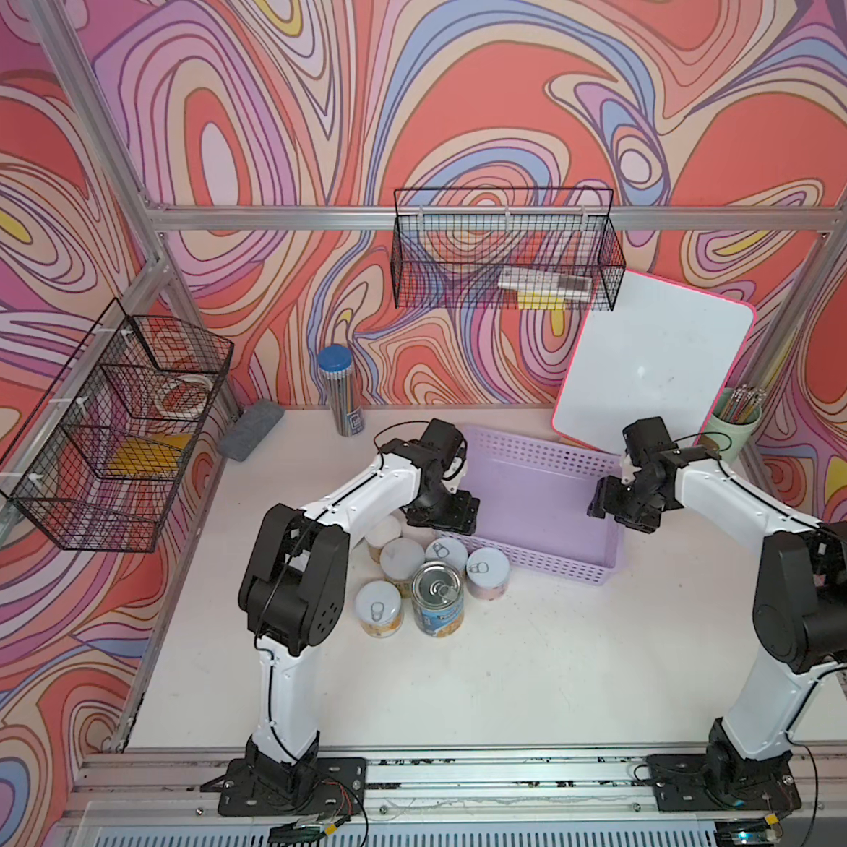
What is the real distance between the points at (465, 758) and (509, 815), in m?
0.094
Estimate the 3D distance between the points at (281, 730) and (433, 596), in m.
0.287
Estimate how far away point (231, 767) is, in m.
0.763
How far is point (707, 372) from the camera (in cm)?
92.4
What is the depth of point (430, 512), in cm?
83.3
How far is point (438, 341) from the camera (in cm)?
113.7
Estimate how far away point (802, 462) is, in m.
1.057
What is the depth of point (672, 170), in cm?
88.3
